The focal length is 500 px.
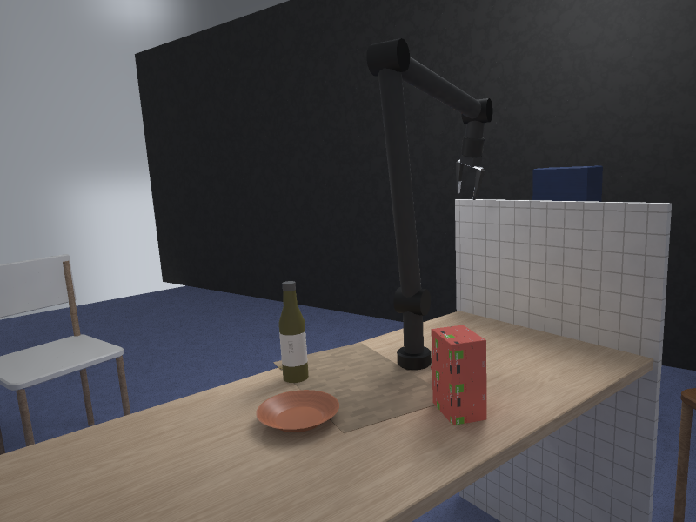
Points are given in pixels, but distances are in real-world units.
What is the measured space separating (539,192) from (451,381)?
1380mm

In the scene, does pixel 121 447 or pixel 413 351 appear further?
pixel 413 351

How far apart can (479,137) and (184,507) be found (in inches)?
44.85

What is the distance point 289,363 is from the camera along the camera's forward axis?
1.145 m

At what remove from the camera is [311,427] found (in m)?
0.917

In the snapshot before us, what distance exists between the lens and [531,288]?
1420 millimetres

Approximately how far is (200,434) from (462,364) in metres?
0.509

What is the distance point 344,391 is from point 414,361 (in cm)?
19.2

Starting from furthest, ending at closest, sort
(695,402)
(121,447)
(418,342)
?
(695,402) > (418,342) > (121,447)

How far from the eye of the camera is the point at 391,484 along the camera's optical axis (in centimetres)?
76.8

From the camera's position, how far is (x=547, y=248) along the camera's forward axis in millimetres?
1360

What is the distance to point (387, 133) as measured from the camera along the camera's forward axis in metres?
1.064

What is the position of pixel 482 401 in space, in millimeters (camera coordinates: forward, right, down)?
(932, 251, 262)

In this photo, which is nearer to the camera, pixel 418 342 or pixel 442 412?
pixel 442 412

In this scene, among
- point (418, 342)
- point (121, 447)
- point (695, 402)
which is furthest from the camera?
point (695, 402)

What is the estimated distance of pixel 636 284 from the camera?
118.9cm

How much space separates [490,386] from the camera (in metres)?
1.082

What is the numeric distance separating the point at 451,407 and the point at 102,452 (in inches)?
25.23

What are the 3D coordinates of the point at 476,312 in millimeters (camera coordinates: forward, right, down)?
(1594, 410, 165)

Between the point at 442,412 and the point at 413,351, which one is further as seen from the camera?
the point at 413,351

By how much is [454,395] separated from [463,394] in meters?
0.017

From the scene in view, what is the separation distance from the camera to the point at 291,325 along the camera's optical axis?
1128 mm

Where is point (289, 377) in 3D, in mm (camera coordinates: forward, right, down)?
(1152, -136, 268)
